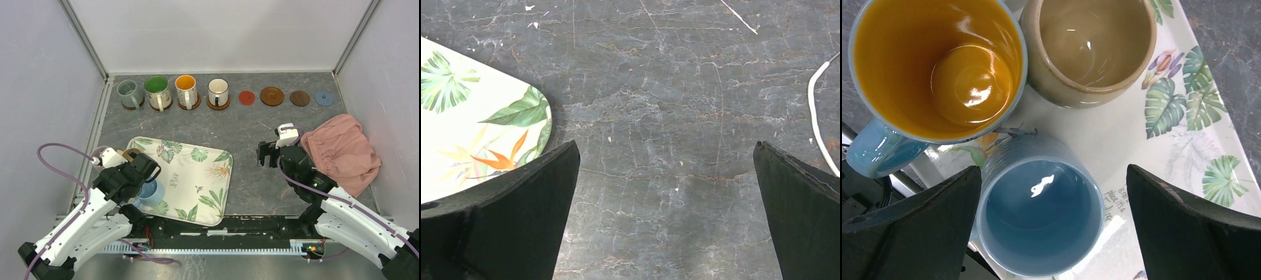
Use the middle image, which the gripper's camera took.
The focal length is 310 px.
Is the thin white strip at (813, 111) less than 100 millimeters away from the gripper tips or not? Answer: no
